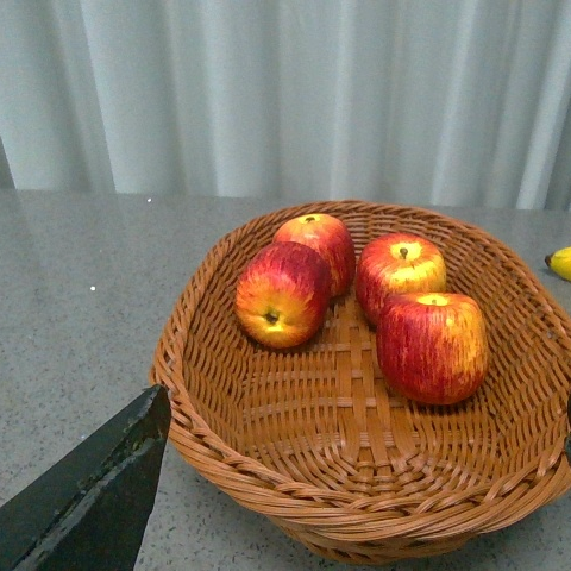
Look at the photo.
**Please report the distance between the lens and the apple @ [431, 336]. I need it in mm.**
262

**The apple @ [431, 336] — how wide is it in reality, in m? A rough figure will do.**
0.06

